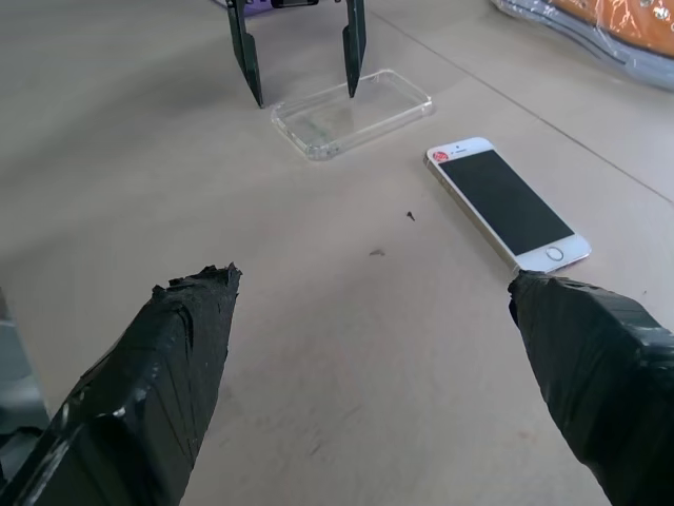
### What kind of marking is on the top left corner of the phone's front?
A small round red sticker

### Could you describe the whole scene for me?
Two dark, wrapped gripper fingers reach in from the lower left and lower right over a pale, slightly smudged surface. A white phone with a dark screen lies on the right, and a transparent case sits near the top beneath another pair of thin black prongs. Part of an orange item in clear plastic shows in the top right corner.

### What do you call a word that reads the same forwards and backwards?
It is called a palindrome.

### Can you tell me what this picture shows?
A white smartphone and a clear plastic case lie on a pale surface, with black gripper fingers reaching in from the edges.

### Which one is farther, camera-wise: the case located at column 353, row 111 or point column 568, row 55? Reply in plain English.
I think point column 568, row 55.

